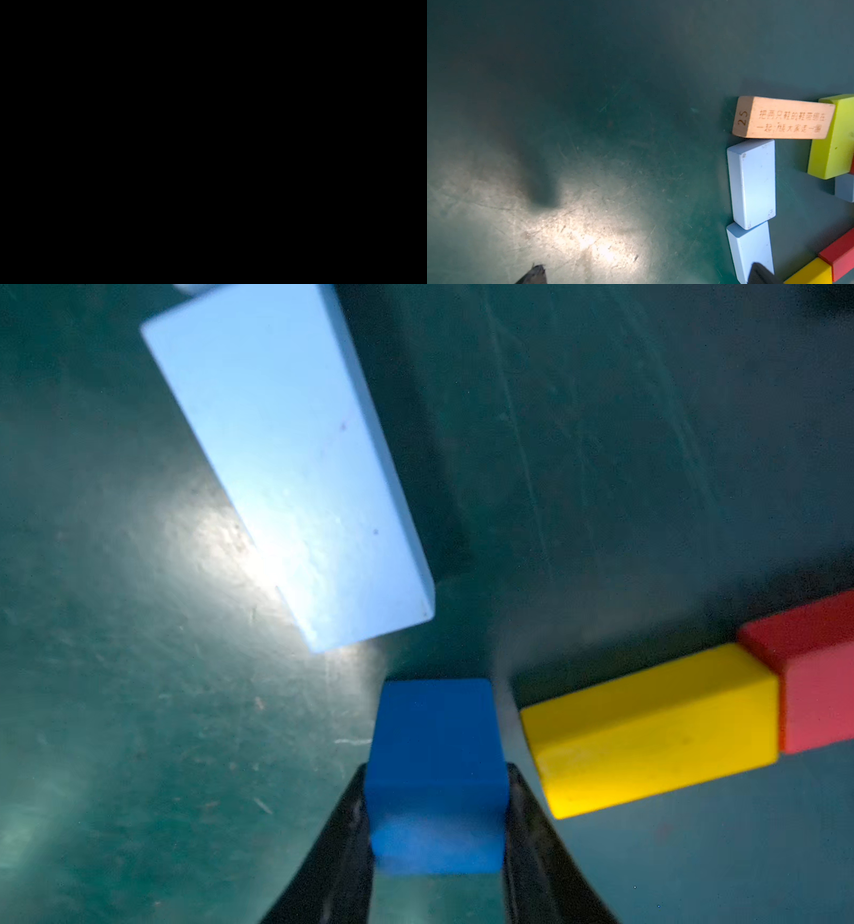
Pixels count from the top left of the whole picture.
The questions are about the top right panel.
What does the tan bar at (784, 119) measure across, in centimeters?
2.5 cm.
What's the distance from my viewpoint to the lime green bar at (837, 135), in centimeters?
15.2 cm.
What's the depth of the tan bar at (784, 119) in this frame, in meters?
0.133 m.
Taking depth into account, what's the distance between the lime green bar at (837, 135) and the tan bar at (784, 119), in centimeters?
5.6 cm.
